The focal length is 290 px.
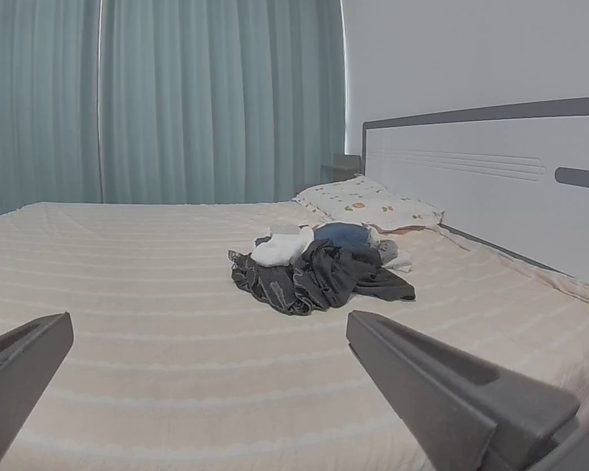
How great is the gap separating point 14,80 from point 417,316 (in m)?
2.537

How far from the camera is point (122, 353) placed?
1.389ft

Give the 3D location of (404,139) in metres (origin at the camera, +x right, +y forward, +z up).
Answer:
(0.524, 1.331, 0.417)

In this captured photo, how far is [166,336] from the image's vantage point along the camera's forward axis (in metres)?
0.489

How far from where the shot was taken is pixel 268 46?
1684 mm

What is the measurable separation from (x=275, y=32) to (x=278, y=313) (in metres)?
1.823

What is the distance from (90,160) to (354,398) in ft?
6.451

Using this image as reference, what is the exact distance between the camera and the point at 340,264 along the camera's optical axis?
2.380 feet

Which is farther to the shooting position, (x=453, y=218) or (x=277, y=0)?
(x=277, y=0)

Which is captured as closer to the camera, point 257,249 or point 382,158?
point 257,249

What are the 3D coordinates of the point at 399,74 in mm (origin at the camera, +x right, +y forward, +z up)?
(547, 1308, 739)

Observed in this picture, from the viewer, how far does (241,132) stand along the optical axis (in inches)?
71.33

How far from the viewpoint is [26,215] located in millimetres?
1039

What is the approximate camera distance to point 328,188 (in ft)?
5.161

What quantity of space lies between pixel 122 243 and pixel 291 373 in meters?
0.734

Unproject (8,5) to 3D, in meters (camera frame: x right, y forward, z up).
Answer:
(-1.966, 1.013, 1.610)

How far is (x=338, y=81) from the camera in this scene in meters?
1.891

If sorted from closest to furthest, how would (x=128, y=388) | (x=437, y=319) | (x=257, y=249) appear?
(x=128, y=388), (x=437, y=319), (x=257, y=249)

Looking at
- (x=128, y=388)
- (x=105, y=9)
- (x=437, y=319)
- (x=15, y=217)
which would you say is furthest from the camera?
(x=105, y=9)

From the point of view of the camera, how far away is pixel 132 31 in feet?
4.587

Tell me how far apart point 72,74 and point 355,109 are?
190.9 centimetres

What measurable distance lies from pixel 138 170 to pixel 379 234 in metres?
1.500

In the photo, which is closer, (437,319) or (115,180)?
(437,319)
